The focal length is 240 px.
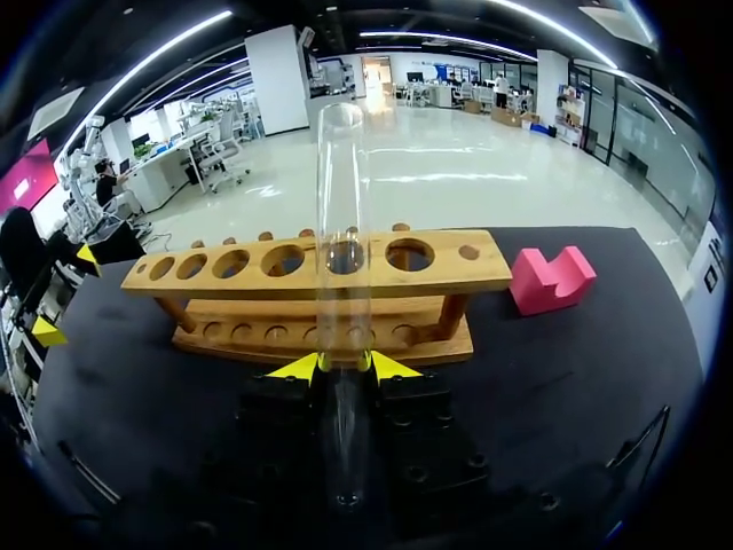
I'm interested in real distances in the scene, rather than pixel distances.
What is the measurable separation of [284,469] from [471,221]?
1.902 m

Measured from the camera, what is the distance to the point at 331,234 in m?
0.101

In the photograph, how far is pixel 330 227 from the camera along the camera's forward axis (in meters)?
0.102

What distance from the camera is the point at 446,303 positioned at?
0.418 feet

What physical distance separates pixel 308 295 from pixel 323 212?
3.7 centimetres

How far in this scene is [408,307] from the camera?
0.169 metres

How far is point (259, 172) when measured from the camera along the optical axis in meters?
2.780

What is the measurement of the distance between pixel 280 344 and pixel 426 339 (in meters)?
0.100

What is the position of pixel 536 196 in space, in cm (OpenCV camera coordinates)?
(190.6, -72.5, 187.9)

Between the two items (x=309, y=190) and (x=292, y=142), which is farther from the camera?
(x=292, y=142)

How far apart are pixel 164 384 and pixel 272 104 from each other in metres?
5.157

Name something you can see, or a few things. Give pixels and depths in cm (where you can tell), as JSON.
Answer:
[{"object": "clear glass test tube", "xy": [344, 229]}, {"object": "pink notched block", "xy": [550, 277], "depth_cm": 13.8}, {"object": "wooden rack", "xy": [297, 280], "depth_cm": 10.2}]

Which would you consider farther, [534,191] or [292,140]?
[292,140]

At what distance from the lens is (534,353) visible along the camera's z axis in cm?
13.6

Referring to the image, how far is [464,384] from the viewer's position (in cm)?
13.3

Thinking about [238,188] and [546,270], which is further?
[238,188]

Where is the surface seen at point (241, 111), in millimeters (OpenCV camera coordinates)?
(-2397, -3373, 4068)

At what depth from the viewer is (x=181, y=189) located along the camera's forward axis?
118.18 inches
